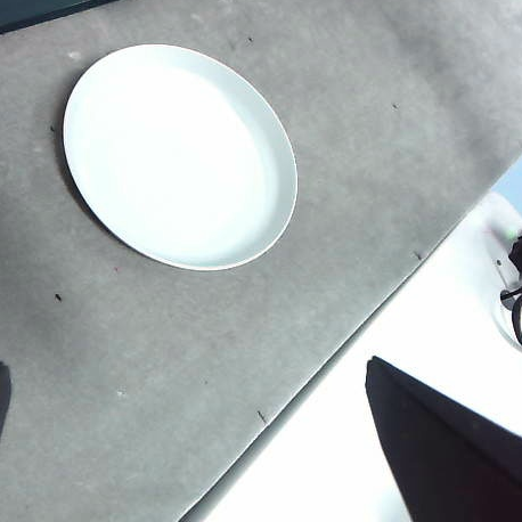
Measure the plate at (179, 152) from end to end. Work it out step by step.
Physical size ≈ 18.8 cm
Edges: (90, 67), (269, 246)
Apparent size = √((269 − 90)² + (246 − 67)²) = 253 px
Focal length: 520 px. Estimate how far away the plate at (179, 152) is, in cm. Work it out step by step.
Depth = focal length × physical size ÷ apparent size = 520 × 18.8 ÷ 253 = 38.6 cm
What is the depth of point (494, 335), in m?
0.47
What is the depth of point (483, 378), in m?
0.45
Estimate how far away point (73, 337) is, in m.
0.33
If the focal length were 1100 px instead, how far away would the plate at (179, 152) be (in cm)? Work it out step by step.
Depth = focal length × physical size ÷ apparent size = 1100 × 18.8 ÷ 253 = 81.7 cm
